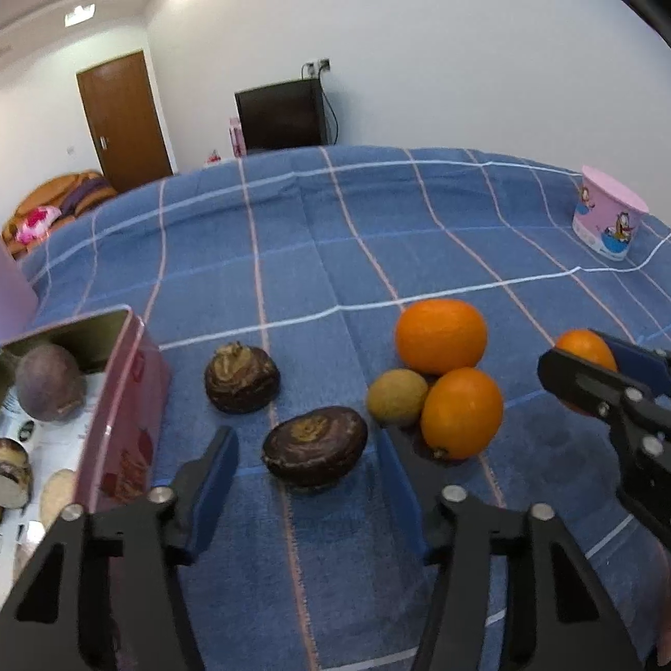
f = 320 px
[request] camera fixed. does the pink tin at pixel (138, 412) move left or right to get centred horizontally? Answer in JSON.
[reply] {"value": "right"}
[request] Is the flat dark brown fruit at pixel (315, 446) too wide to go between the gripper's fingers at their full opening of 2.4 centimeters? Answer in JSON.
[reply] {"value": true}
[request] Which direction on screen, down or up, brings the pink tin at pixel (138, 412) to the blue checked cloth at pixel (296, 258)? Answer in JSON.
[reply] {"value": "up"}
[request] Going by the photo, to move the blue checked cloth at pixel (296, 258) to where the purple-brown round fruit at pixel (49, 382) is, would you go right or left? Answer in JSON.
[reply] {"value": "left"}
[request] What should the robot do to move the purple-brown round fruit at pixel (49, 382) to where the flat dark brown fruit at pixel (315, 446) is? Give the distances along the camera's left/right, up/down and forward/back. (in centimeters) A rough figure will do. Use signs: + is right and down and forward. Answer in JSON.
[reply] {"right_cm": 15, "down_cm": 2, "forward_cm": -2}
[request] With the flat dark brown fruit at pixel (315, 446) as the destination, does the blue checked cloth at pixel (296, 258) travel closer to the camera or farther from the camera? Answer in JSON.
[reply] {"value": "closer"}
